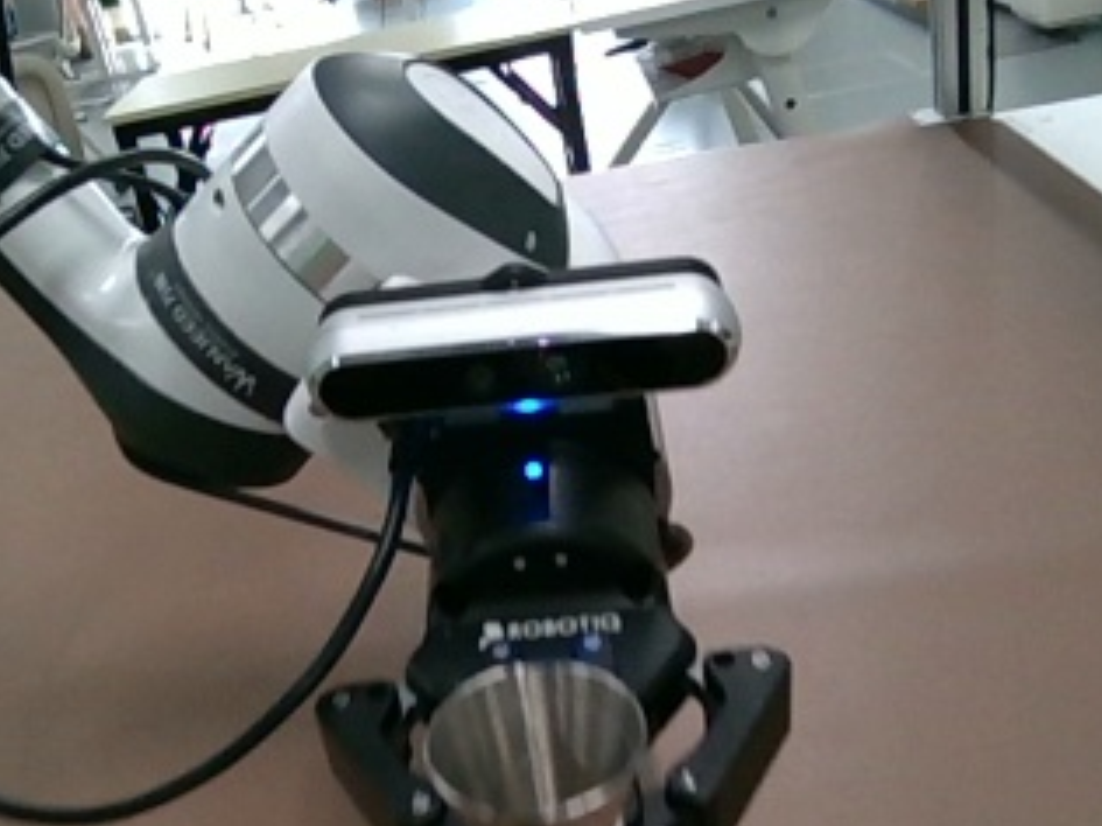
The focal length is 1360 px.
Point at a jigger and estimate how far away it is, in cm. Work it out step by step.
Location: (537, 743)
Endpoints: (424, 744), (626, 803)
Size in the image = √((626 - 424)² + (803 - 744)²) = 210 px
Physical size ≈ 4.7 cm
Depth = focal length × physical size / size in the image = 1360 × 4.7 / 210 = 30.4 cm
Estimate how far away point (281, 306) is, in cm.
43.5
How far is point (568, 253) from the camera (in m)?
0.42
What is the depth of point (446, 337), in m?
0.33
